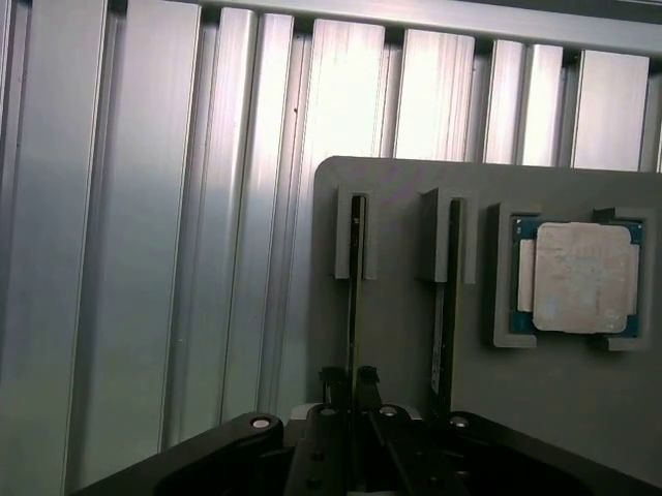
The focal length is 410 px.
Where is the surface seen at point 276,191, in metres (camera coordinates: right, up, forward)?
(-0.023, 0.027, 0.176)

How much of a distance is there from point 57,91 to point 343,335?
0.529 feet

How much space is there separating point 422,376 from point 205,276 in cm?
10.1

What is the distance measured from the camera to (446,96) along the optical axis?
178 mm

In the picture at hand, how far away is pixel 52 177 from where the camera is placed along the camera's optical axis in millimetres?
173

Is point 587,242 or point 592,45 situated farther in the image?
point 592,45

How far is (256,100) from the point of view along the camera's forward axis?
17.7cm

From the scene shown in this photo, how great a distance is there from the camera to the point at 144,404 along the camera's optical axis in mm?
175

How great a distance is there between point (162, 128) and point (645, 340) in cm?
21.8

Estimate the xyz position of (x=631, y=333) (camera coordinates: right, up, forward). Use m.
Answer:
(0.122, -0.032, 0.162)

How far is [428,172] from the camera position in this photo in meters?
0.170

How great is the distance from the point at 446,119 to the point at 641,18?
3.94 inches

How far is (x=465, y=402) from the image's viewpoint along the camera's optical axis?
0.558ft

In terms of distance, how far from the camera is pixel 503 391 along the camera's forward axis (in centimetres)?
17.0

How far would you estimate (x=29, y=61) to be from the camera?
17.4cm

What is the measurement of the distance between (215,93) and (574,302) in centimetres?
17.1

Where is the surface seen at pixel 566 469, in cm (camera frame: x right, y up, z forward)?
(4.7, -4.3, 7.9)

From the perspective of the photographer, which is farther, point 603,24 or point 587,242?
point 603,24

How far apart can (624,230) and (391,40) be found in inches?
4.95

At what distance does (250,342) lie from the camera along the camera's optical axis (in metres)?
0.176
